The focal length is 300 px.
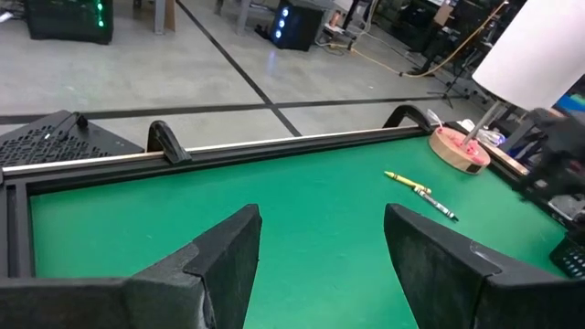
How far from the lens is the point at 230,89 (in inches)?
59.60

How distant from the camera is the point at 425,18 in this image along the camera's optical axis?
2.719 metres

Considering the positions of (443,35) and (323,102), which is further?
(443,35)

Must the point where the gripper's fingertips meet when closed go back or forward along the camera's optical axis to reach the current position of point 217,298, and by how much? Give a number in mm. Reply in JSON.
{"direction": "back", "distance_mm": 45}

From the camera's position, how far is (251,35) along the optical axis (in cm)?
211.5

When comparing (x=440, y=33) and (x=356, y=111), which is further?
(x=440, y=33)

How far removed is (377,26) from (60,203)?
3.315 m

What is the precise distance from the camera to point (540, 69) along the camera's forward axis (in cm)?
45.7

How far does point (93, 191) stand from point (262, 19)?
6.674 feet

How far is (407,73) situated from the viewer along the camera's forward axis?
2.658 meters

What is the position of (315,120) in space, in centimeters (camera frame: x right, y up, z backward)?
(11.0, 24.8, -159.3)

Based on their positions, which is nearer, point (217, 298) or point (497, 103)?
point (217, 298)

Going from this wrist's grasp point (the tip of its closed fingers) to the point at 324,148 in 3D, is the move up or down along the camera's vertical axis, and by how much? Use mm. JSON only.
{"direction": "up", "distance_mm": 47}

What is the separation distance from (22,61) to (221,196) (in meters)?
1.334

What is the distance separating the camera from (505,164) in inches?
26.40

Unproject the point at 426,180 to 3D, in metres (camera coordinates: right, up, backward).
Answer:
(0.229, -0.025, -0.516)

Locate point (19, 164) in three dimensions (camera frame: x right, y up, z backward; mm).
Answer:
(-452, 2, -480)

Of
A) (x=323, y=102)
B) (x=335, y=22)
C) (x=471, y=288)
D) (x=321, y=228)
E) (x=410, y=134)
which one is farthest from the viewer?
(x=335, y=22)

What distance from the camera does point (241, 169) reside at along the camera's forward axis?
0.374m

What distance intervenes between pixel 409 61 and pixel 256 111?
1984 mm

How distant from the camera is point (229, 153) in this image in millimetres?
366

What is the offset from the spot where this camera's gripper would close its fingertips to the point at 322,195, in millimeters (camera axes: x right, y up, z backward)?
(26, -19, -283)

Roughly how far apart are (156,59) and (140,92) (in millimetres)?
322

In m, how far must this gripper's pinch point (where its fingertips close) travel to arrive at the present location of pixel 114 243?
0.218

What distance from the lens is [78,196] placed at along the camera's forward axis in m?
0.266

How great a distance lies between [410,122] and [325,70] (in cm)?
157.2

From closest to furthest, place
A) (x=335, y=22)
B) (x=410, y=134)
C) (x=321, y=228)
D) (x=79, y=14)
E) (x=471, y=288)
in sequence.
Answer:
(x=471, y=288)
(x=321, y=228)
(x=410, y=134)
(x=79, y=14)
(x=335, y=22)
